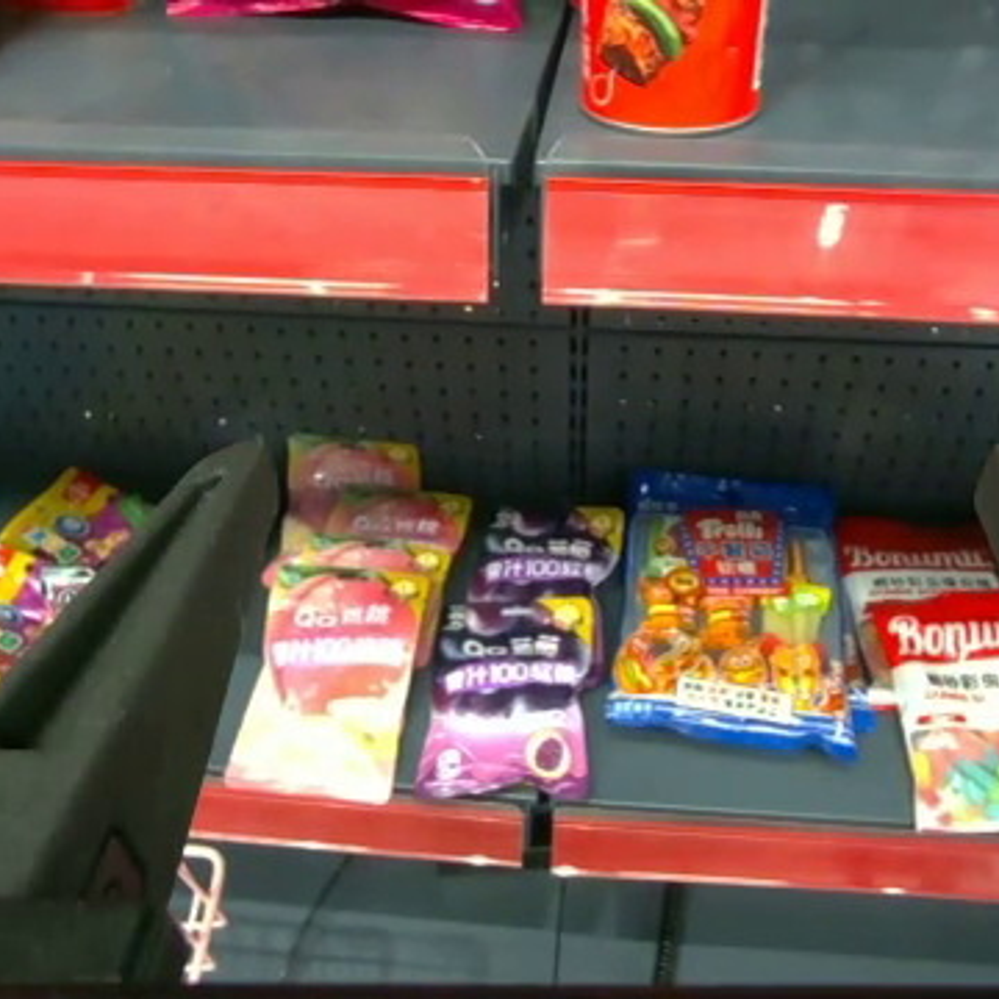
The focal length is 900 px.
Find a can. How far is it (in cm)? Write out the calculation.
Position in the image: (672, 51)
Endpoints: (584, 66), (761, 66)
Apparent size = 761 - 584 = 177 px
True size ≈ 6.1 cm
Depth = focal length * true size / apparent size = 900 * 6.1 / 177 = 31.0 cm
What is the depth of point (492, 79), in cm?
35.1
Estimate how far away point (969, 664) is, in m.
0.60
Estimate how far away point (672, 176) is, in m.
0.28
